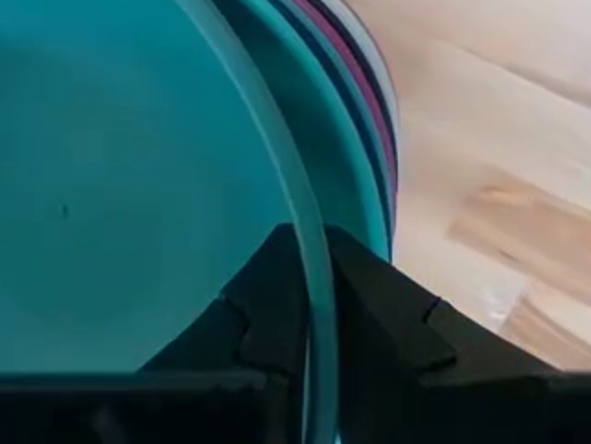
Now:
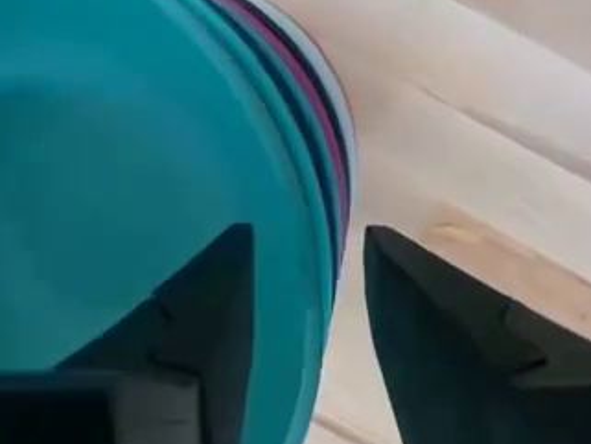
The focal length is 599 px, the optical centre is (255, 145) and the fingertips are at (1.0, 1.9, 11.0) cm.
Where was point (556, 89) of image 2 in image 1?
out of view
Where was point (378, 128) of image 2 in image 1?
[419, 92]
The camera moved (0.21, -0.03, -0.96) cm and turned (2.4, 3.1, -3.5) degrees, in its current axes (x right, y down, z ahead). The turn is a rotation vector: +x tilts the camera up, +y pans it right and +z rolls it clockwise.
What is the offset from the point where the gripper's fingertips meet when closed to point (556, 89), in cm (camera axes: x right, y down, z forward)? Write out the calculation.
In image 1: out of view, so can't triangulate
Depth ~ 29.0 cm
Right of the camera ~ 14.7 cm
Down from the camera ~ -2.8 cm
From the fingertips = (right, down, depth) - fingertips = (14.7, -2.8, 29.0) - (1.0, 1.9, 11.0) = (13.7, -4.7, 18.0) cm
Between the fingers? no
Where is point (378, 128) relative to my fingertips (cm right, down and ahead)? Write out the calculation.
In image 1: (419, 92)
Lens distortion: small
With the camera's turn undone = (419, 92) rotated by (-2.4, -3.1, 3.5) degrees = (386, 127)
Disparity in x = 386 - 378 = 8 px, too small to triangulate
Depth ~ 30.8 cm
Right of the camera = (x - centre x) * depth / focal length = (378 - 255) * 30.8 / 599 = 6.3 cm
Down from the camera = (y - centre y) * depth / focal length = (128 - 145) * 30.8 / 599 = -0.9 cm
From the fingertips = (right, down, depth) - fingertips = (6.3, -0.9, 30.8) - (1.0, 1.9, 11.0) = (5.3, -2.8, 19.8) cm
Between the fingers? no
